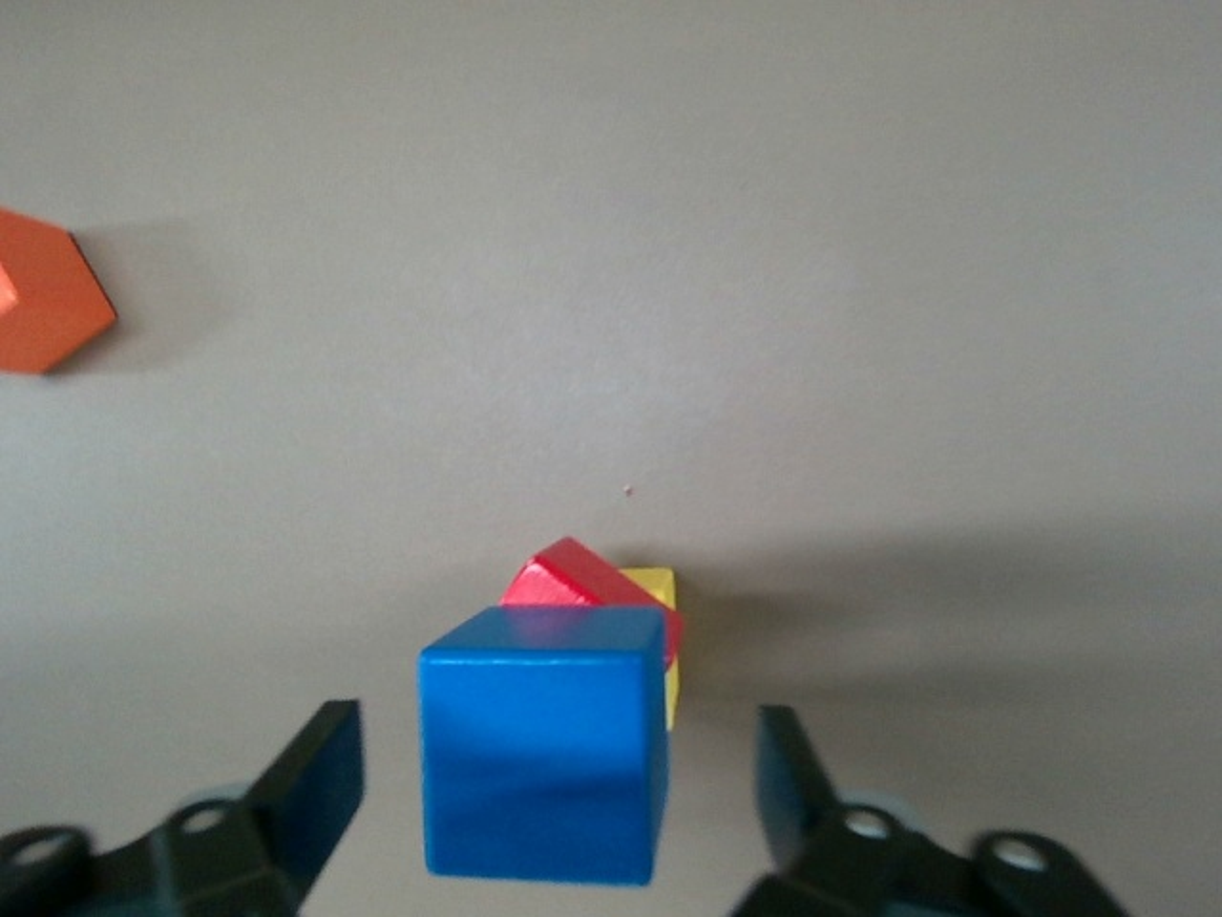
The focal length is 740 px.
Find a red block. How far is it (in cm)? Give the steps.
Position in the image: (52, 300)
Edge pixels: (57, 228), (57, 363)
Span in pixels = 363 - 228 = 135 px
Real span ≈ 5.7 cm
Depth = focal length × real span / span in pixels = 740 × 5.7 / 135 = 31.2 cm
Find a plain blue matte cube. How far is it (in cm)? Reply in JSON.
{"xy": [541, 698], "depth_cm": 13.0}
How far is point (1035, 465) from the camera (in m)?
0.276
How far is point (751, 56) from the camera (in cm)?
28.8
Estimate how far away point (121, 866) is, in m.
0.102
